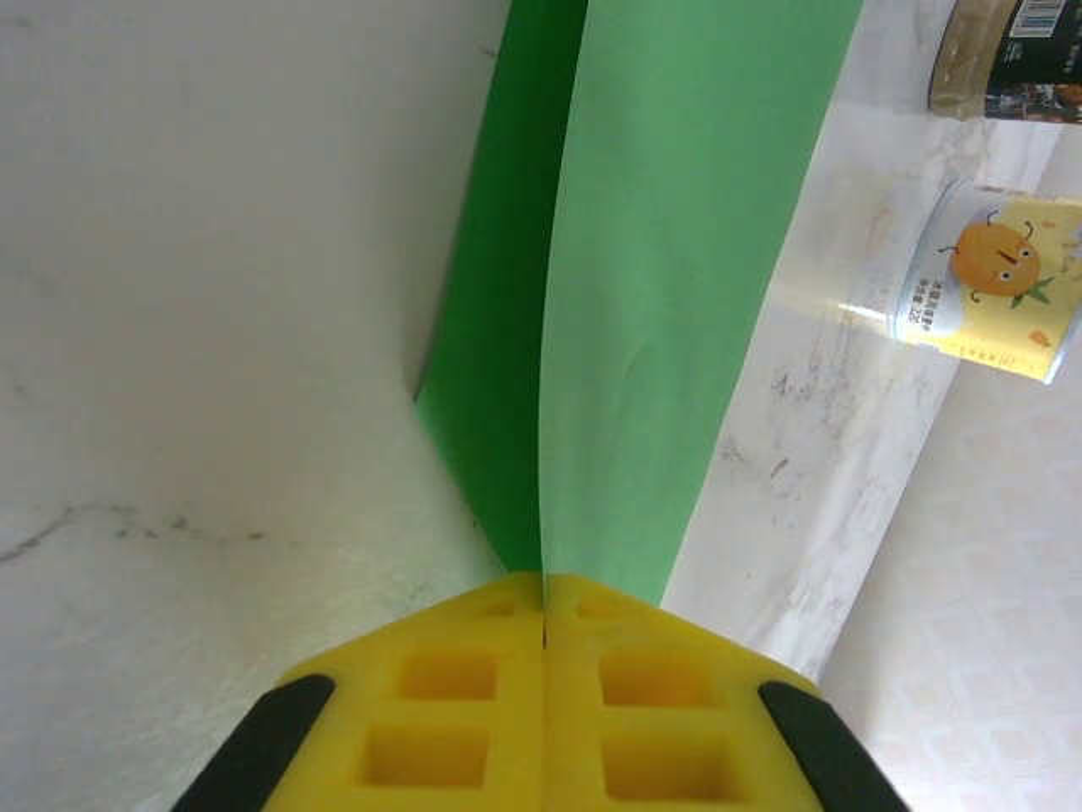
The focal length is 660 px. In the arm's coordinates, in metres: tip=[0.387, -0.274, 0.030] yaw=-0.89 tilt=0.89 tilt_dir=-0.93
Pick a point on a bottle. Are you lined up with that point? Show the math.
Bottle: at (1008, 63)
Where the gripper would land if lowered vertically: (460, 554)
Offset right in the image ≈ 0.201 m
Offset up in the image ≈ 0.061 m
Image right, in the arm's axes = (cos(yaw), sin(yaw)) = (cos(-0.89), sin(-0.89)) = (0.629, -0.777)
Image up, in the arm's axes = (-sin(yaw), cos(yaw)) = (0.777, 0.629)
Move = offset right × image right + offset up × image up = 0.201 × (0.629, -0.777) + 0.061 × (0.777, 0.629) = (0.174, -0.118) m
Target = tip + move = (0.387, -0.274) + (0.174, -0.118) = (0.561, -0.392) m
Length of the move = √(0.174² + (-0.118)²) = 0.210 m
Lined up (within 0.02 m)? 0.210 ≥ 0.02, so no
